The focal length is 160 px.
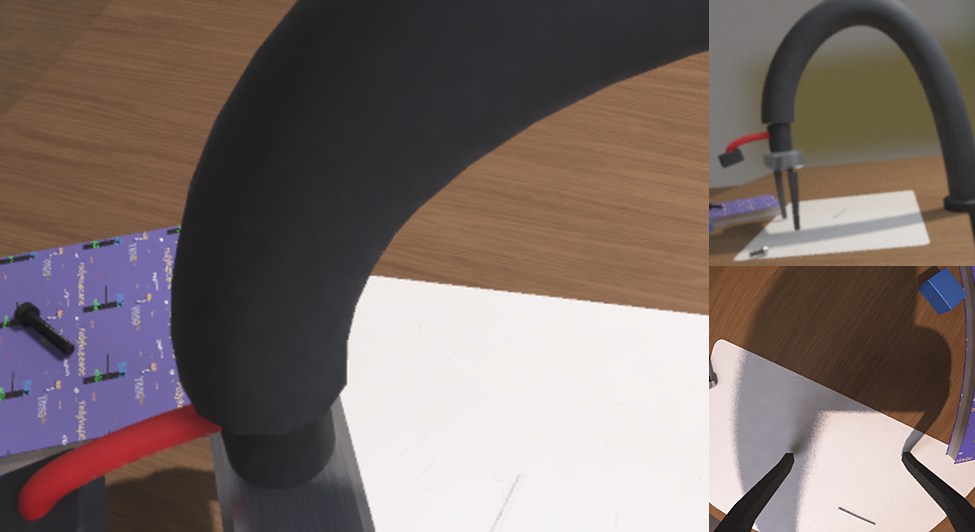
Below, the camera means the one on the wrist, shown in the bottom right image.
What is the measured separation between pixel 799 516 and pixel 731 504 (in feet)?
0.409

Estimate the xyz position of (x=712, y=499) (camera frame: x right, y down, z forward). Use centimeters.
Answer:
(-24.1, 18.7, 18.7)

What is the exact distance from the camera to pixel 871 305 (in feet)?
0.393

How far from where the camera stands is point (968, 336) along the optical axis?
0.396 feet

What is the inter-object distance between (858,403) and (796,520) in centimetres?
19.9

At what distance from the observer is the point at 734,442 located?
0.152 metres

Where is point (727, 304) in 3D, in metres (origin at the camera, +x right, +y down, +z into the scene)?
(-0.118, -0.098, 0.116)

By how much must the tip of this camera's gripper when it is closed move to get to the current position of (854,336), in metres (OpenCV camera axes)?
(0.003, -0.110, -0.022)

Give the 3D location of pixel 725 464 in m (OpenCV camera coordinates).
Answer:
(-0.155, 0.087, 0.162)

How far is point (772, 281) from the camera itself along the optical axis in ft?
0.370

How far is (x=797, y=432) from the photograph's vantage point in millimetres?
148

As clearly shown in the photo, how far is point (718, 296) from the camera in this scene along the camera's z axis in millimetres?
113

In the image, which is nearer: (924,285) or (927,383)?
(924,285)

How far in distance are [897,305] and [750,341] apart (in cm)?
13.6

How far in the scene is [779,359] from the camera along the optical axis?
0.132 m

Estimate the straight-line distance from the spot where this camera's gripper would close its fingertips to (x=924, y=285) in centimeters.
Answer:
17.5

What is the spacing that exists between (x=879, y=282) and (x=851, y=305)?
0.117ft

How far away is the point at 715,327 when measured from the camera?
0.122 meters

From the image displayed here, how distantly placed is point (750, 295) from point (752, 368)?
7.3 centimetres

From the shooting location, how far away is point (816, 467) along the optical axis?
0.517 ft

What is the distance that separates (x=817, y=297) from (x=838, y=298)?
0.057 ft
